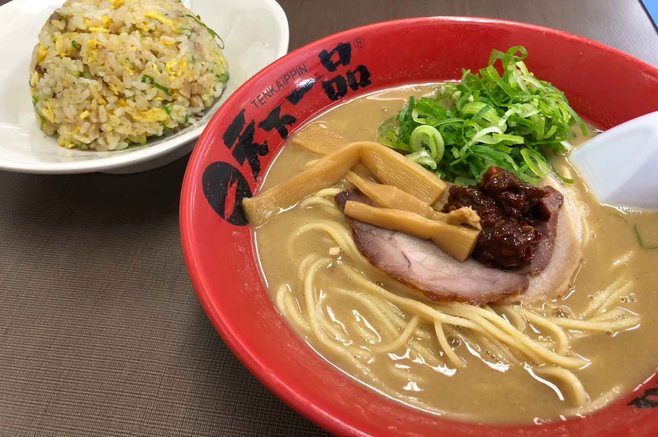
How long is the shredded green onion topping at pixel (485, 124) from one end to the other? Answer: 3.0in.
